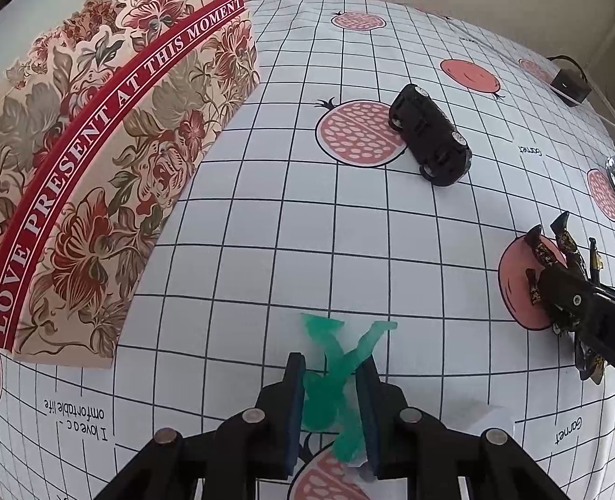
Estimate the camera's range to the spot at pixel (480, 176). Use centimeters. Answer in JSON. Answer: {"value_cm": 16.3}
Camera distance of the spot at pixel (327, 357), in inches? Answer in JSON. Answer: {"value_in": 4.6}
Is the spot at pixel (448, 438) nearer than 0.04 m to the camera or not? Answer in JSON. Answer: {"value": false}
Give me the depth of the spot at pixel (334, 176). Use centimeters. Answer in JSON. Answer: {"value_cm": 16.2}
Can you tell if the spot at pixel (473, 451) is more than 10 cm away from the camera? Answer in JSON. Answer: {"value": false}
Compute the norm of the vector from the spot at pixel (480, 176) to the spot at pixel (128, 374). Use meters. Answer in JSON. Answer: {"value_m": 0.244}
